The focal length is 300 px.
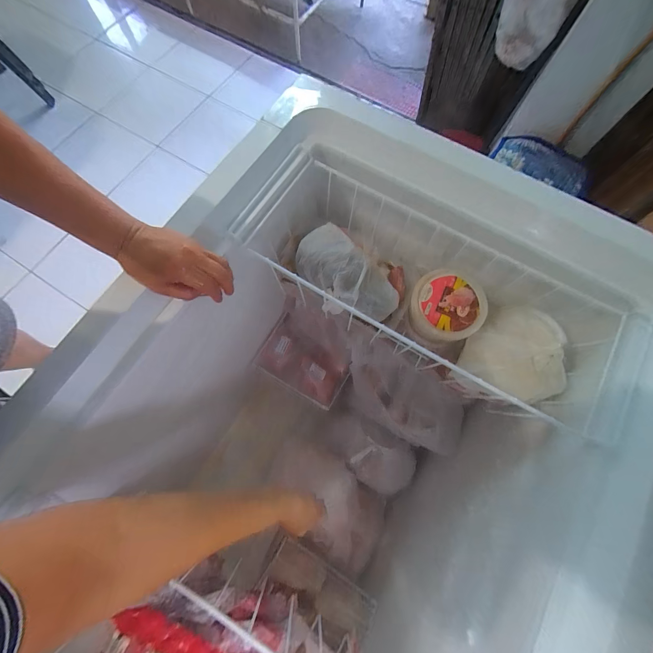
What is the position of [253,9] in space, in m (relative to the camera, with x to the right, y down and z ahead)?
(-0.358, -1.545, 1.441)

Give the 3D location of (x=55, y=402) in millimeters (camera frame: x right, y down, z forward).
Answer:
(-314, 88, 343)

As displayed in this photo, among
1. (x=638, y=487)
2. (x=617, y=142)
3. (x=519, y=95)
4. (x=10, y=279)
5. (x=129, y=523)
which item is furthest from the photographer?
(x=10, y=279)

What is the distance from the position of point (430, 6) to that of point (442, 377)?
2306mm

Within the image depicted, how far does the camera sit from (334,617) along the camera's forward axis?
614 mm

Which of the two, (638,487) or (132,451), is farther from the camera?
(132,451)

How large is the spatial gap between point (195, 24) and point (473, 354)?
2207mm

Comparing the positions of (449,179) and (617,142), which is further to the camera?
(617,142)

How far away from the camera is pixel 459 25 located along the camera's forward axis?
44.59 inches

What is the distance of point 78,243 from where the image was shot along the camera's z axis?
4.268 ft

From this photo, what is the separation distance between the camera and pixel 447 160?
44.8 cm

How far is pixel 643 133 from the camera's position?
85.3 centimetres

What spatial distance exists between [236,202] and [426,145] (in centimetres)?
30.3

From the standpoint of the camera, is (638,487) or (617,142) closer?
(638,487)

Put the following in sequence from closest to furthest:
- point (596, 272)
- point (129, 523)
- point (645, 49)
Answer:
point (129, 523)
point (596, 272)
point (645, 49)

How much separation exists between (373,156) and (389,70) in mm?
1884

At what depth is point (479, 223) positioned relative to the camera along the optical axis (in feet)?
1.51

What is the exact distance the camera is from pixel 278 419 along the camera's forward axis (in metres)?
0.96

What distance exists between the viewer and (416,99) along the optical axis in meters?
1.56

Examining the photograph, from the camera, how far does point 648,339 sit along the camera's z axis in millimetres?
398

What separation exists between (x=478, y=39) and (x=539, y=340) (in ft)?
4.45

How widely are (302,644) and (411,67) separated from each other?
244.7cm

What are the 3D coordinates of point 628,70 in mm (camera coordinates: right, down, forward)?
(826, -700, 810)
